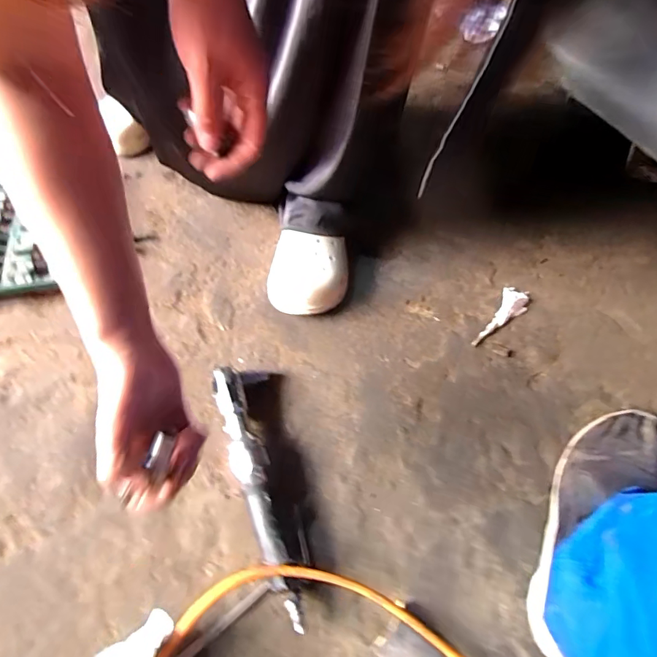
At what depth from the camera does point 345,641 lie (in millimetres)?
423

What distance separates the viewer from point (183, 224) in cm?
68.7

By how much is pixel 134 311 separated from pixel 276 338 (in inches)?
10.49

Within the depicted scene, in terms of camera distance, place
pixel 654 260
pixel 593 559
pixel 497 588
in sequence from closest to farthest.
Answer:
pixel 593 559 → pixel 497 588 → pixel 654 260

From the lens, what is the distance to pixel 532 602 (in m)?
0.446

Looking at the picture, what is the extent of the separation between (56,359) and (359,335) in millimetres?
395

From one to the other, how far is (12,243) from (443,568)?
2.299 feet

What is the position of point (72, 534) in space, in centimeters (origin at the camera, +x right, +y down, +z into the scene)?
(-27.1, 21.8, 45.6)

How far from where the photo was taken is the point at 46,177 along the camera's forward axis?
299mm

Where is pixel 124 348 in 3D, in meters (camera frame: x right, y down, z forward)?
(-0.155, 0.015, 0.328)

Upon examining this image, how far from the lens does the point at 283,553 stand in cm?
42.8

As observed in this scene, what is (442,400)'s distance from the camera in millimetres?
574

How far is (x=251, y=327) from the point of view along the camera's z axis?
602 mm

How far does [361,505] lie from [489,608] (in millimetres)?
163

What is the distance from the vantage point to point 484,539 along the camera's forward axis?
482mm

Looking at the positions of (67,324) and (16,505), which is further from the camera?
(67,324)

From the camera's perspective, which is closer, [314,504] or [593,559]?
[593,559]

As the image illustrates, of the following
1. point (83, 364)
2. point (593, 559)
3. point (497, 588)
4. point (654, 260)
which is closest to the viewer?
point (593, 559)

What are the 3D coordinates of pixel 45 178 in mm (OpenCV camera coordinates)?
(-196, -104, 298)

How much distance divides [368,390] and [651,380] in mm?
392

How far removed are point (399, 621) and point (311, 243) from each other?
0.452 metres

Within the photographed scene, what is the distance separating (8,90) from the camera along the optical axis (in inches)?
10.76

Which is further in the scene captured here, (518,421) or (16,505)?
(518,421)
